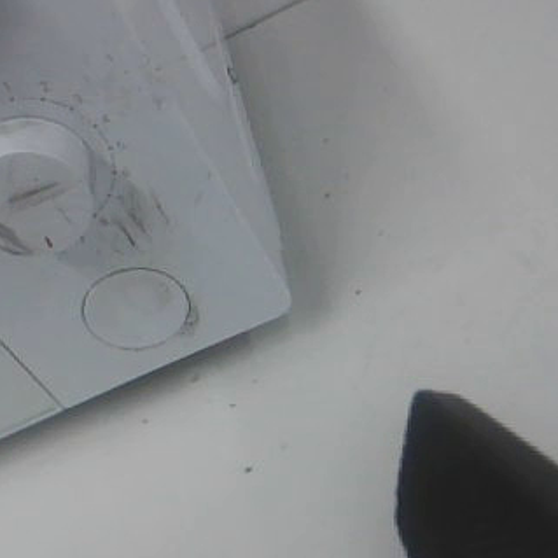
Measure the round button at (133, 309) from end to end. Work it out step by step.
Real span ~ 3.5 cm
Opposite edges: (84, 309), (189, 309)
Apparent span = 189 - 84 = 105 px
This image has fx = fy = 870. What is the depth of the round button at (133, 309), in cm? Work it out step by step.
Depth = focal length * real span / apparent span = 870 * 3.5 / 105 = 29.0 cm
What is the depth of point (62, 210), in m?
0.24
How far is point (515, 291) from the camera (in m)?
0.28
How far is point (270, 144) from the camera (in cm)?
40.7
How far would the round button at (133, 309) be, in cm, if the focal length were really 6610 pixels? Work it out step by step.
Depth = focal length * real span / apparent span = 6610 * 3.5 / 105 = 220.3 cm
